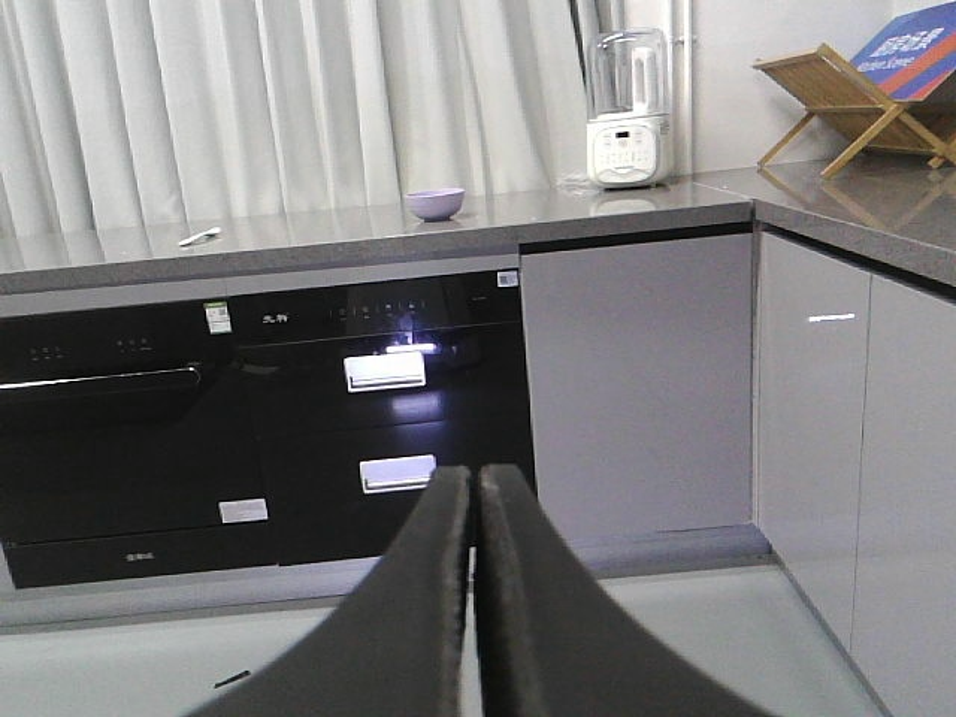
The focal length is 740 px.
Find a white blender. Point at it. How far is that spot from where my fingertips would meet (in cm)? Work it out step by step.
Where the fingertips would meet: at (477, 524), depth ≈ 12.0 cm
White blender: at (628, 112), depth ≈ 171.5 cm
Forward = object depth − fingertip depth = 171.5 − 12.0 = 159.5 cm
Right of the fingertips ≈ 34.8 cm
Down from the fingertips ≈ -55.0 cm
Distance = √(forward² + right² + down²) = √(159.5² + 34.8² + (-55.0)²) = 172.3 cm
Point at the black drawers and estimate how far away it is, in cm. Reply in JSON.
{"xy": [389, 418], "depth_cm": 151.0}
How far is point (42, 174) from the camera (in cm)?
203.4
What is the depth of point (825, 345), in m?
1.188
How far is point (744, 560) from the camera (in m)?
1.653
